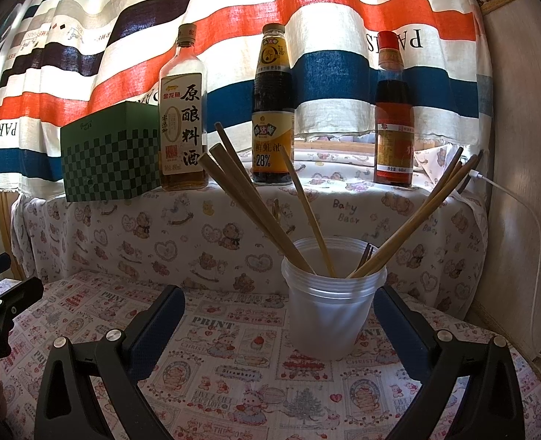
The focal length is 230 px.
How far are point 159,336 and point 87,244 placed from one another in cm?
37.1

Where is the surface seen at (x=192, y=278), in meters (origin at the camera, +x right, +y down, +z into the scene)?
(-0.114, 0.084, 0.307)

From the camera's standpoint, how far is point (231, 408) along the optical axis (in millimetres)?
138

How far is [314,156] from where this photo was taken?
371mm

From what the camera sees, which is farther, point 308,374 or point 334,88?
point 334,88

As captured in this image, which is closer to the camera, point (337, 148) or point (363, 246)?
point (363, 246)

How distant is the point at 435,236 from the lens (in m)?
0.25

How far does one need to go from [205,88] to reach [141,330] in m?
0.30

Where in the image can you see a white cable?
[540,245]

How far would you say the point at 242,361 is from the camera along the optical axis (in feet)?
0.63

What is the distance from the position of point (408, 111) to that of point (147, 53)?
448 millimetres

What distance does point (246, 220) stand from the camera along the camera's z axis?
10.87 inches

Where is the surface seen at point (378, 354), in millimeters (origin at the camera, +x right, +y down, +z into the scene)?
(111, 141, 187)

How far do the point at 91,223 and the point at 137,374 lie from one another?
1.164ft

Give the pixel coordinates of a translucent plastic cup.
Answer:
[330, 315]

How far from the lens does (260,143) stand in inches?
11.23

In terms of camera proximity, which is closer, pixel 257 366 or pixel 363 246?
pixel 257 366

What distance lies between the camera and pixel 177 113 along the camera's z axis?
0.26 metres

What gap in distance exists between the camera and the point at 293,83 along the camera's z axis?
0.26 m
